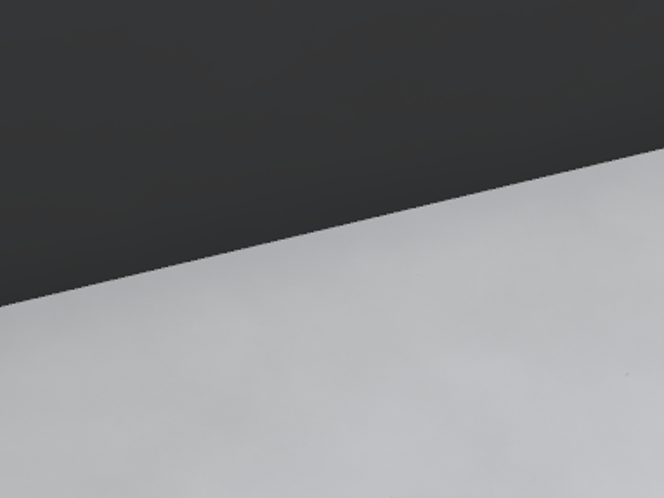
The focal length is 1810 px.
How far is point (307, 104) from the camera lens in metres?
0.696

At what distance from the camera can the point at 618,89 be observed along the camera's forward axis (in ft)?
2.467

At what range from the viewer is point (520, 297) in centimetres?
72.5

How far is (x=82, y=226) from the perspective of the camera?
0.699 metres

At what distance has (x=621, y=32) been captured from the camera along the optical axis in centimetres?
72.9

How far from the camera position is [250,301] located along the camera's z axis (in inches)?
28.34

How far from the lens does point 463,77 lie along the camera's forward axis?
0.715m

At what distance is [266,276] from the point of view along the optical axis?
0.729 m
